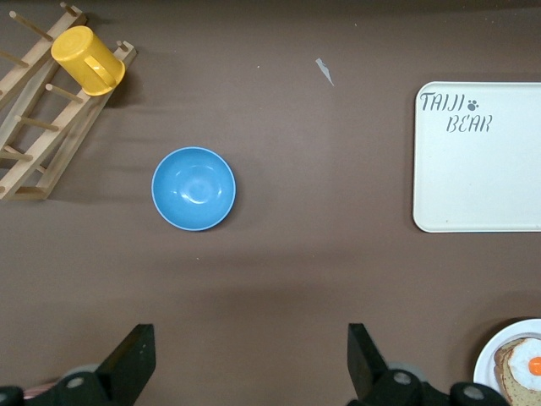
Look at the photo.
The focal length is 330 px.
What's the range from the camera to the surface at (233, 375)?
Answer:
59.3 centimeters
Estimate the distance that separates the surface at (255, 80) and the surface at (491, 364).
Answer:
65.3 centimeters
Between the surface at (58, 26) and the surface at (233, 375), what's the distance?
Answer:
66.5 centimeters
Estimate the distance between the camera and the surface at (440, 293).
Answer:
59.4 centimeters
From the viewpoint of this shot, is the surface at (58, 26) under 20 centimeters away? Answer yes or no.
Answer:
no
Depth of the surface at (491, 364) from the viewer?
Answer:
58.1 centimeters
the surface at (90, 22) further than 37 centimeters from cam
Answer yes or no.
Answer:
yes
